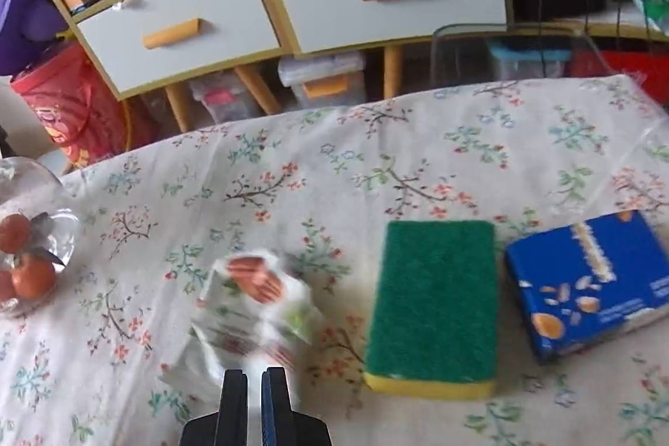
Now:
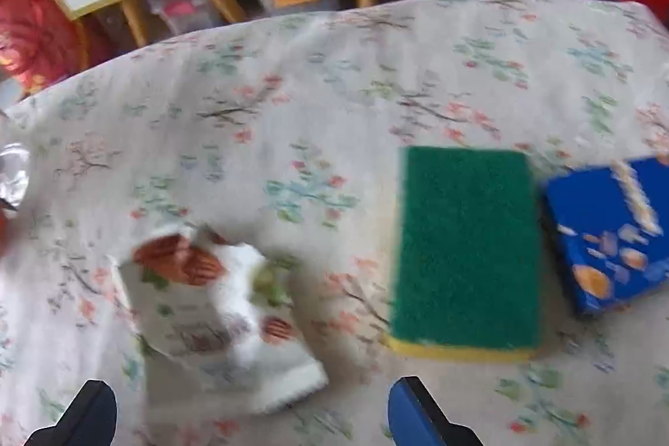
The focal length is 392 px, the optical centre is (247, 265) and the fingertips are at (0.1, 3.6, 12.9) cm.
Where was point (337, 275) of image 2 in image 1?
[332, 329]
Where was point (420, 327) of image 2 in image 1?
[391, 366]
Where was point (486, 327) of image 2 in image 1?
[447, 365]
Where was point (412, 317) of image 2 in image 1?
[384, 358]
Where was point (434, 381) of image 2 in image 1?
[407, 416]
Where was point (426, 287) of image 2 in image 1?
[397, 333]
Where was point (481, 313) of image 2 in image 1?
[443, 353]
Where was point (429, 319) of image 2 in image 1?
[399, 359]
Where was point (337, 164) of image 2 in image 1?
[337, 239]
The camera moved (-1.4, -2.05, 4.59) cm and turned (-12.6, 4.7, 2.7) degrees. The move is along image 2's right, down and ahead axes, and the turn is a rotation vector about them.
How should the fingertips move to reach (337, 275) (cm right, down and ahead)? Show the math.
Same point in image 1: (332, 329)
Lens distortion: small
With the camera's turn undone = (332, 329) rotated by (12.6, -4.7, -2.7) degrees = (299, 239)
Parallax in x = 299 − 337 = -38 px
Pixels from centre = 299 − 247 = 52 px
Depth = (focal length × move right − pixels from centre × move ahead) / parallax = (392 × (-1.4) − 52 × 4.59) / (-38) = (-548.8 − 238.68) / (-38) = -787.48 / (-38) = 20.7 cm
Right of the camera ≈ 4.9 cm
Down from the camera ≈ 0.6 cm
From the fingertips = (right, down, depth) − fingertips = (4.9, 0.6, 20.7) − (0.1, 3.6, 12.9) = (4.8, -3.0, 7.8) cm
Would closing now pinch that exact spot? no
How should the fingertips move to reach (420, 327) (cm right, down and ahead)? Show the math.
Same point in image 1: (391, 366)
Lens distortion: large, but it mostly cancels out here
With the camera's turn undone = (391, 366) rotated by (12.6, -4.7, -2.7) degrees = (354, 270)
Parallax in x = 354 − 420 = -66 px
Pixels from centre = 354 − 247 = 107 px
Depth = (focal length × move right − pixels from centre × move ahead) / parallax = (392 × (-1.4) − 107 × 4.59) / (-66) = (-548.8 − 491.13) / (-66) = -1039.93 / (-66) = 15.8 cm
Right of the camera ≈ 7.6 cm
Down from the camera ≈ 2.7 cm
From the fingertips = (right, down, depth) − fingertips = (7.6, 2.7, 15.8) − (0.1, 3.6, 12.9) = (7.5, -0.9, 2.9) cm
Would closing now pinch that exact spot? no
